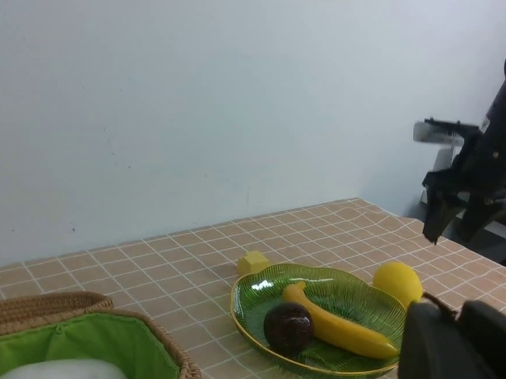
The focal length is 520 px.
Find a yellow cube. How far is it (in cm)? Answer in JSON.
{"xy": [254, 262], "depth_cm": 83.5}
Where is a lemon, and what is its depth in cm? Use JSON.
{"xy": [395, 277], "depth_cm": 78.5}
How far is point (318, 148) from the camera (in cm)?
117.8
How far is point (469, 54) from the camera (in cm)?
141.3
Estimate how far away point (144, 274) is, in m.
0.83
